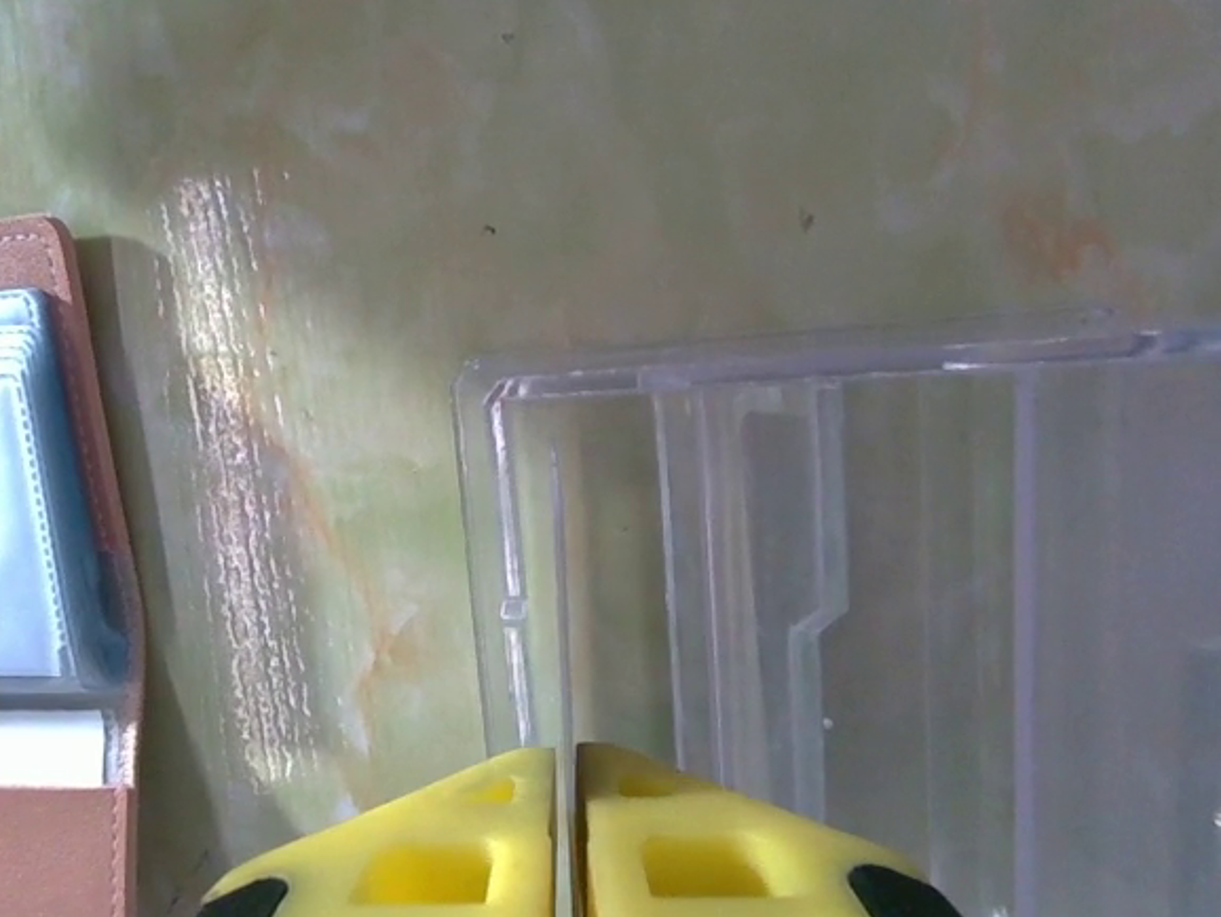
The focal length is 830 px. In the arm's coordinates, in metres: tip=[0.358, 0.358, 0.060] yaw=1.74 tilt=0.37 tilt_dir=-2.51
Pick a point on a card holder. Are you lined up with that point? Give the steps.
Card holder: pixel (3, 867)
Going straight down, the gripper lands at: (607, 660)
Error right in the picture ≈ -0.110 m
Error up in the picture ≈ -0.040 m
Picture right, in the arm's axes = (cos(yaw), sin(yaw)) = (cos(1.74), sin(1.74)) = (-0.168, 0.986)
Picture up, in the arm's axes = (-sin(yaw), cos(yaw)) = (-0.986, -0.168)
Move = error right × picture right + error up × picture up = -0.110 × (-0.168, 0.986) + (-0.040) × (-0.986, -0.168) = (0.058, -0.102) m
New position = tip + move = (0.358, 0.358) + (0.058, -0.102) = (0.416, 0.256) m
Length of the move = √(0.058² + (-0.102)²) = 0.117 m
Lined up (within 0.02 m)? 0.117 ≥ 0.02, so no
